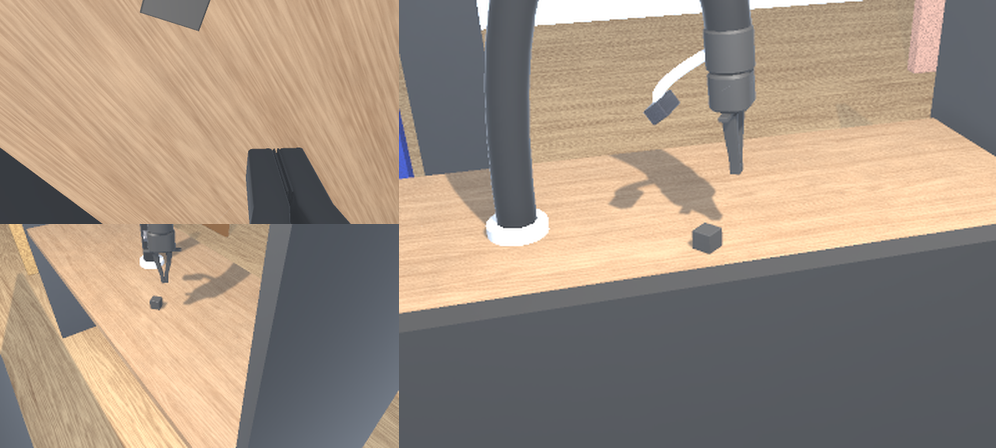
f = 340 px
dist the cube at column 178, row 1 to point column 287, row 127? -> Around 0.130 m.
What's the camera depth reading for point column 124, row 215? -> That's 0.303 m.
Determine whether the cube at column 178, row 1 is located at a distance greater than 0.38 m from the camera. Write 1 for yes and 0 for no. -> 0
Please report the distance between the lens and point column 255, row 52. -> About 0.212 m from the camera.
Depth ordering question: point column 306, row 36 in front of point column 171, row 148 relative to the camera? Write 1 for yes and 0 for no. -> 1
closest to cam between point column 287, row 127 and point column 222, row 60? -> Point column 222, row 60 is closer to the camera.
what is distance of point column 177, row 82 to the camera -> Maybe 0.223 m.
